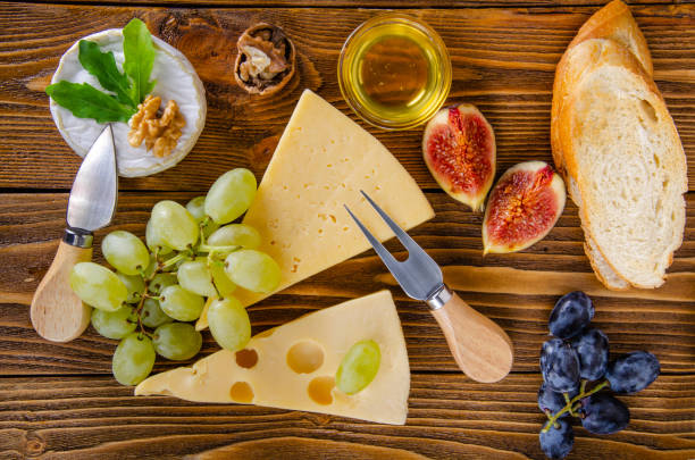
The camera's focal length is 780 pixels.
Q1. What's the camera depth reading for the spot at pixel 394,354, in m? Use a full sentence.
A1. Seen from the camera, the spot at pixel 394,354 lies at a depth of 0.467 m.

Q2. I want to know how far the cheese fork is from the camera. (Unit: m) Use a full sentence.
A2. The camera sees the cheese fork at a depth of 0.461 m.

Q3. What's the z-distance of the sliced baguette near 622,164 from the camera, in m? Use a full sentence.
A3. In camera coordinates, the sliced baguette near 622,164 has a depth of 0.470 m.

Q4. How much distance separates the camera from the cheese knife near 77,243, in m? Use a full sentence.
A4. The range from the camera to the cheese knife near 77,243 is 0.454 m.

Q5. So how far away from us is the green grape bunch near 178,279 in this picture, in m? Use a full sentence.
A5. The green grape bunch near 178,279 lies at roughly 0.439 m from the camera.

